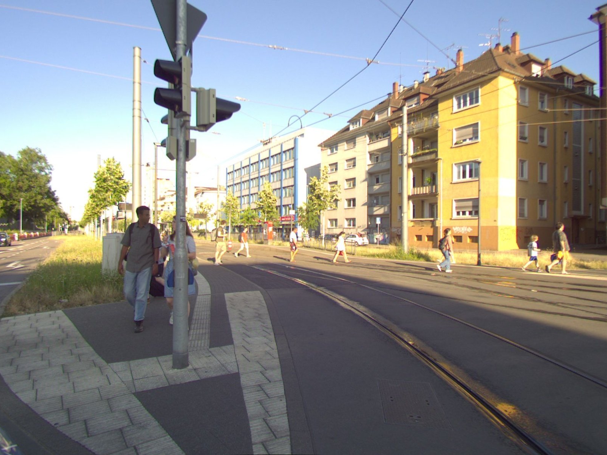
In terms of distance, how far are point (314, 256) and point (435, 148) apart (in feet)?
86.2

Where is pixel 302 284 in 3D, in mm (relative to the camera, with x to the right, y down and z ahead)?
(-30, 1482, 10199)

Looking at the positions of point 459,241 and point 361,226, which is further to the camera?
point 361,226

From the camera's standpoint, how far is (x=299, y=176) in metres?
67.2

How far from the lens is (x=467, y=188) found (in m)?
35.7

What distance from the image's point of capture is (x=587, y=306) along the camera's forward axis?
764 cm

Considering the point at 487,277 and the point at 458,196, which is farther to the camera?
the point at 458,196

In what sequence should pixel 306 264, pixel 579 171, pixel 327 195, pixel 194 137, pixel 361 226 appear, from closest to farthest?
pixel 194 137 → pixel 306 264 → pixel 327 195 → pixel 579 171 → pixel 361 226

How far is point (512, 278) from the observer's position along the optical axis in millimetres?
12004

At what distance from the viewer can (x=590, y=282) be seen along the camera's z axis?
455 inches

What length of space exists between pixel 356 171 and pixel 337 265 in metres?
38.1

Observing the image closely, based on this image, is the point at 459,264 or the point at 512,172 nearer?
the point at 459,264

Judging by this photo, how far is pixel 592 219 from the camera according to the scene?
40780 mm

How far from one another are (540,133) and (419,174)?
11589 mm

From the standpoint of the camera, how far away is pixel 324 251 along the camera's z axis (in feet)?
83.6

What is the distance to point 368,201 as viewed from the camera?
51.3m

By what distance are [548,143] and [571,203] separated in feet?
21.0

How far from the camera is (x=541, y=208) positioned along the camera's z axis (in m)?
37.1

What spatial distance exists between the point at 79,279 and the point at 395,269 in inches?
423

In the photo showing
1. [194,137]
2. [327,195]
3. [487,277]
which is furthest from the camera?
[327,195]

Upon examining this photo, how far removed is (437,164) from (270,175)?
134 feet

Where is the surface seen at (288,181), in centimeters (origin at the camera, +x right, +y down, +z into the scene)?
(-288, -824, 6915)

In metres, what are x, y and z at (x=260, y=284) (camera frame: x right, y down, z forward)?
(-1.15, 1.44, 9.87)
